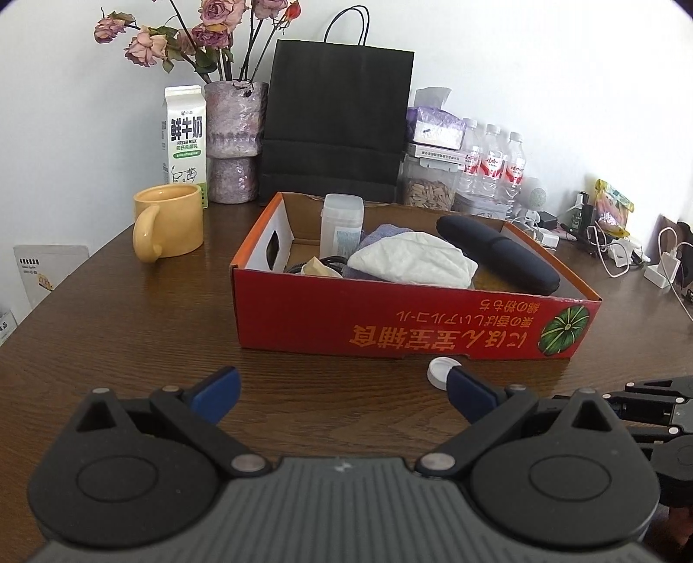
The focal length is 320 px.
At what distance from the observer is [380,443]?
0.186 metres

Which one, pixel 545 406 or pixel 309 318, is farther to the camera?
pixel 309 318

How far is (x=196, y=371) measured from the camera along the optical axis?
0.718 ft

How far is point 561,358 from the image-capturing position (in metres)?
0.273

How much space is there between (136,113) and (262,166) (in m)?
0.381

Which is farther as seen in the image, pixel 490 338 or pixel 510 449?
pixel 490 338

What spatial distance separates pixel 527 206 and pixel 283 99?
0.598m

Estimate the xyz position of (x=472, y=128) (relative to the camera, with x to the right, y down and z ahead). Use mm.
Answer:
(283, -353, 611)

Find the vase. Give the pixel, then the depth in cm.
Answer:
(236, 139), 52.3 cm

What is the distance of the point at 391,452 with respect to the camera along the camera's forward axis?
18.0cm

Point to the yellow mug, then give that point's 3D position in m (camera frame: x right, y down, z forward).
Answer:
(169, 221), at (-0.213, -0.082, 0.348)

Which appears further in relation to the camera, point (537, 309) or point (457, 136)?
point (457, 136)

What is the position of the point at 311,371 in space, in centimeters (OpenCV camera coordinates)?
(-2.4, 6.2, 23.6)

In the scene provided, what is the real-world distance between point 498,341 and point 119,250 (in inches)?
18.92

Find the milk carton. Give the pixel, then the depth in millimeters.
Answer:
(184, 139), 468 millimeters

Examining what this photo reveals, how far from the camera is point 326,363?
0.245m

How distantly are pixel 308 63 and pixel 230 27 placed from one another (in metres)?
0.162

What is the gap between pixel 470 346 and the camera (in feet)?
0.827

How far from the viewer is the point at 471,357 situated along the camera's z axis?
26.0cm

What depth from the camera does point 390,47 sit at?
1.773 feet
